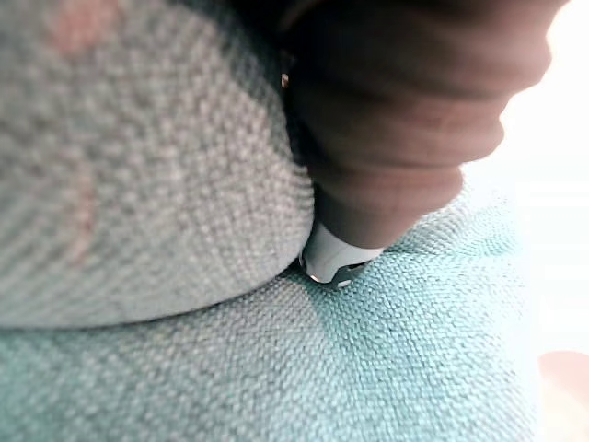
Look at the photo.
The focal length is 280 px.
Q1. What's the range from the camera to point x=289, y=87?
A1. 6.3 cm.

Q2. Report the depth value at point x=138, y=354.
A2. Close to 7.5 cm.

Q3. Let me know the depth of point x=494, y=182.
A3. About 9.9 cm from the camera.

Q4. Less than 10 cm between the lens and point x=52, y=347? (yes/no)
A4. yes

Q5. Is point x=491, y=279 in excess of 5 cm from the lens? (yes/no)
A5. yes

